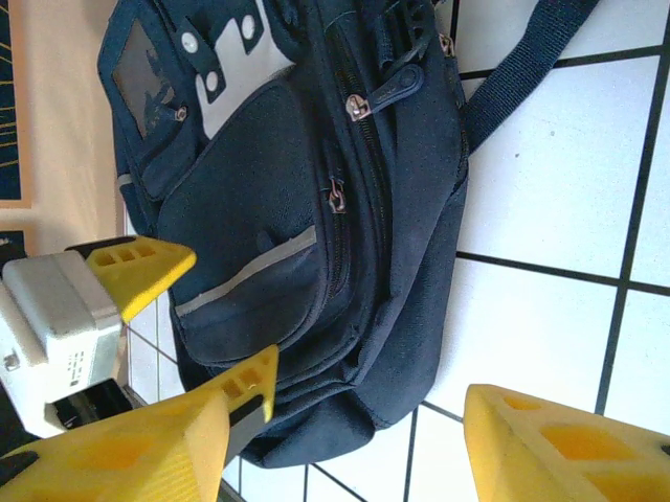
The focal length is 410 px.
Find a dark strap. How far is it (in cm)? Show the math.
Pixel: (523, 63)
Opposite edges: (506, 55), (541, 80)
Span in the image = sqrt((541 - 506)^2 + (80 - 55)^2) = 43 px
Physical span ≈ 2.1 cm
Distance from the camera = focal length * physical span / span in the image = 410 * 2.1 / 43 = 20.0 cm
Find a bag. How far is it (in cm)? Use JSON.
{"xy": [284, 209], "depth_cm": 24.3}
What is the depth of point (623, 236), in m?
0.185
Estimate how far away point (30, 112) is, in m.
0.557
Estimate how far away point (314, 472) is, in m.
0.350
